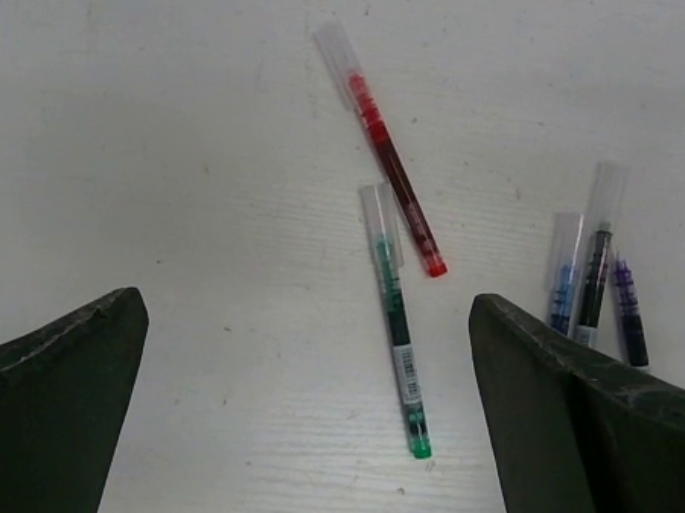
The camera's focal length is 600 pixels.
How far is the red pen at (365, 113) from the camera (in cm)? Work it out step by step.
Physical size ≈ 14.4 cm
Endpoints: (324, 24), (440, 274)
Size in the image = √((440 − 324)² + (274 − 24)²) = 276 px
Distance from the camera = focal length × physical size ÷ size in the image = 600 × 14.4 ÷ 276 = 31.3 cm
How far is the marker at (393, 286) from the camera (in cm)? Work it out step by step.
Physical size ≈ 14.0 cm
Endpoints: (374, 186), (426, 457)
Size in the image = √((426 − 374)² + (457 − 186)²) = 276 px
Distance from the camera = focal length × physical size ÷ size in the image = 600 × 14.0 ÷ 276 = 30.4 cm
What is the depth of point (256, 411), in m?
0.30
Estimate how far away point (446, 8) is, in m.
0.33
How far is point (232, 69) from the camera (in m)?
0.31
